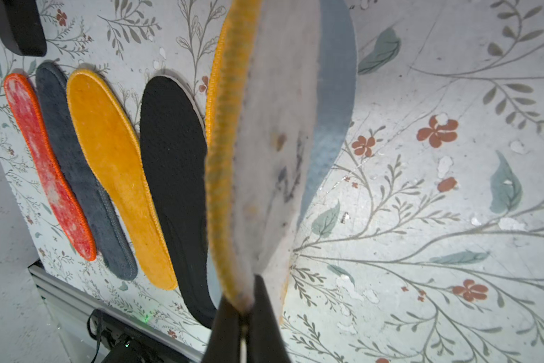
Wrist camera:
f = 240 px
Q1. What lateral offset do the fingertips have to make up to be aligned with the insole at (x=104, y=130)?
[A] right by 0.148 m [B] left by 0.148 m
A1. [B] left by 0.148 m

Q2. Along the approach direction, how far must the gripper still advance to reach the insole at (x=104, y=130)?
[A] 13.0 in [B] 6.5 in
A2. [B] 6.5 in

